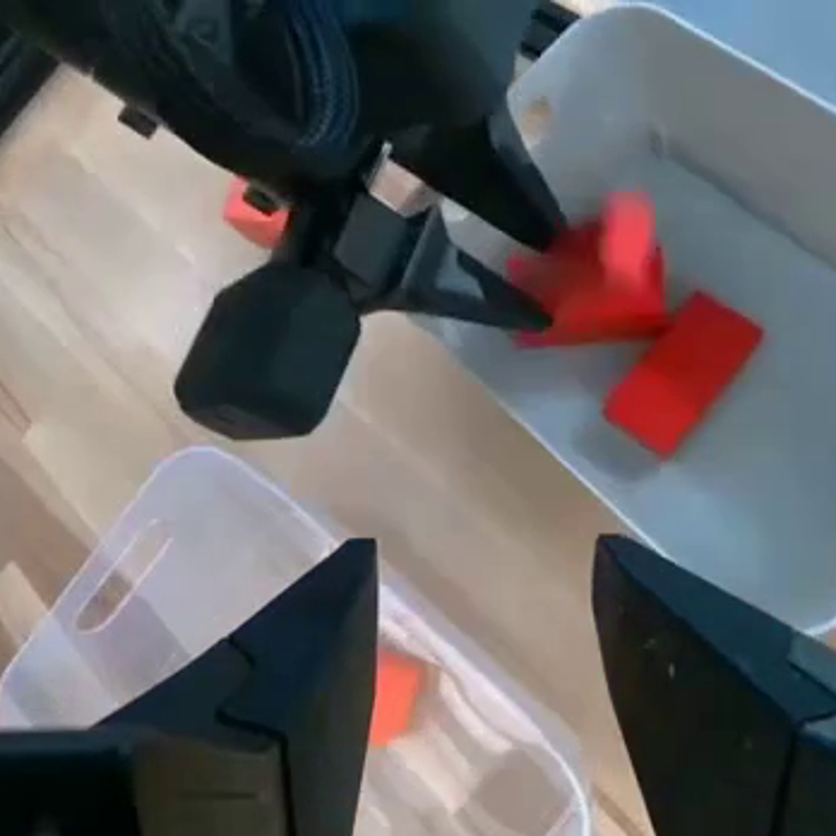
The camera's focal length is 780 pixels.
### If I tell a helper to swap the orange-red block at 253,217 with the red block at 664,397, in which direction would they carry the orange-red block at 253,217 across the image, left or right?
right

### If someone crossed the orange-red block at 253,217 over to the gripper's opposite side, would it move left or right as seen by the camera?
right

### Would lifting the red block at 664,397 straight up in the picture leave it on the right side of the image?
yes

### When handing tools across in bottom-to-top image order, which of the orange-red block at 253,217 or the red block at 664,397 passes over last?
the orange-red block

